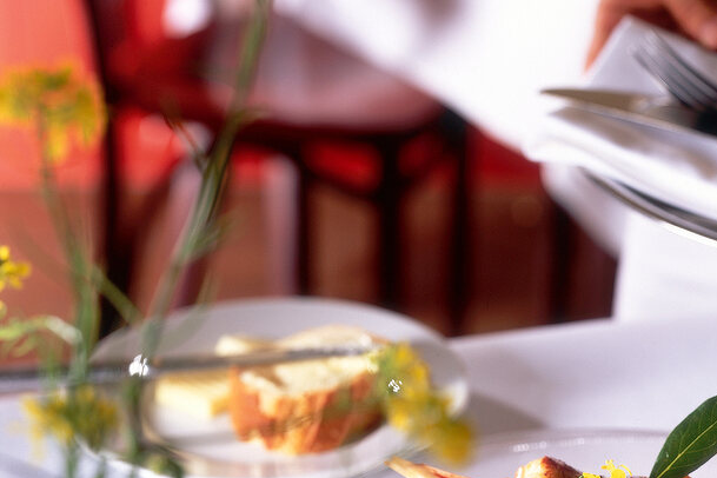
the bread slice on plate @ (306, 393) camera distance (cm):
90
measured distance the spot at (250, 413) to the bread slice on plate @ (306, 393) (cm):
4
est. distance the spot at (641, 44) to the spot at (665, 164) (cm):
13
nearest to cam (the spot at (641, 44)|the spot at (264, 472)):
spot at (264, 472)
